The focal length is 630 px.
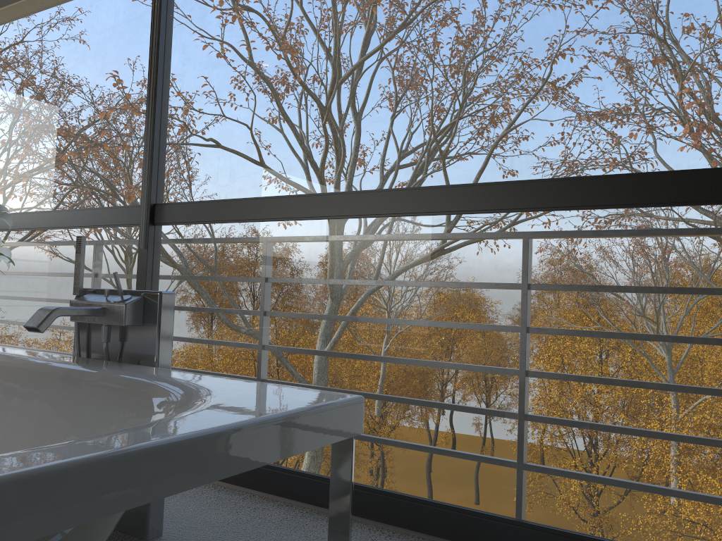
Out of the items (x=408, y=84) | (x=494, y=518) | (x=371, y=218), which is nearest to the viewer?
(x=494, y=518)

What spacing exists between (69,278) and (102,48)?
1792 mm

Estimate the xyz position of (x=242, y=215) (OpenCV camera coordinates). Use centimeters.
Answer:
(-45, -19, 240)

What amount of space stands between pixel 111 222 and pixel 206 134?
1.57 meters

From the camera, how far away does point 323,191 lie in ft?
43.0

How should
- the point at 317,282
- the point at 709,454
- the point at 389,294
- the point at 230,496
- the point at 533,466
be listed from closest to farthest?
the point at 230,496 < the point at 533,466 < the point at 317,282 < the point at 709,454 < the point at 389,294

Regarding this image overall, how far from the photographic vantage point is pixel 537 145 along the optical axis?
3491 mm

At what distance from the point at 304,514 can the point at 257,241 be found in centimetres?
358

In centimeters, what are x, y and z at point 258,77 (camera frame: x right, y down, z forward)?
(-273, -499, 1666)

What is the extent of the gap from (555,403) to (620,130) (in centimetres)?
5001

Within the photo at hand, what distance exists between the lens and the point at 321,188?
513 inches

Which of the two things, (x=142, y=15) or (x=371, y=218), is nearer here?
(x=371, y=218)

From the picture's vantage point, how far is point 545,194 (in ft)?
5.89

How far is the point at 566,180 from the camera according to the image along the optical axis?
1766mm

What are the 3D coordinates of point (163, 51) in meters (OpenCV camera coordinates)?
(-0.85, -0.92, 2.70)

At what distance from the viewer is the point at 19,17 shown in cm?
747

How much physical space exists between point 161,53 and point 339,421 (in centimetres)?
204

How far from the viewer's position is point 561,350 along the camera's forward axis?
2006 inches

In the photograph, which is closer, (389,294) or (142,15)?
(142,15)

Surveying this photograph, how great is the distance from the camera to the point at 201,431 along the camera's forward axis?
0.98 metres

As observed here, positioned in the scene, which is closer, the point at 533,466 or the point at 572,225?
the point at 572,225

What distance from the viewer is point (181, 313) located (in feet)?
13.2

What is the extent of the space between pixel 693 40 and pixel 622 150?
711 mm
